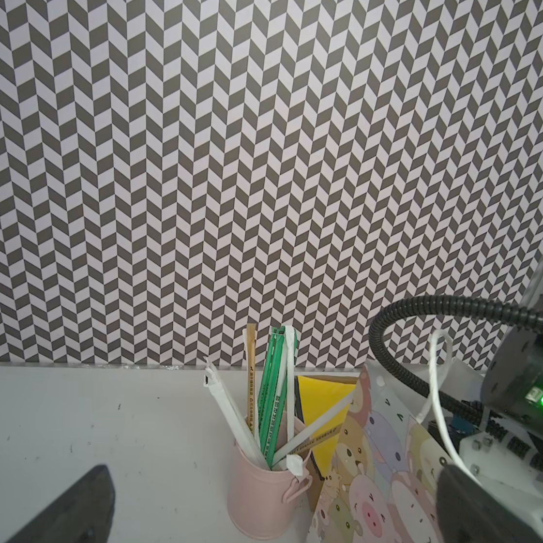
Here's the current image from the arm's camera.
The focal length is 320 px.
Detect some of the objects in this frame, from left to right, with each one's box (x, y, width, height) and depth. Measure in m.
white pen: [204, 362, 64, 107], 0.358 m
pink metal bucket: [227, 428, 84, 112], 0.382 m
green pencil: [259, 330, 21, 125], 0.427 m
green pencil: [261, 335, 26, 133], 0.424 m

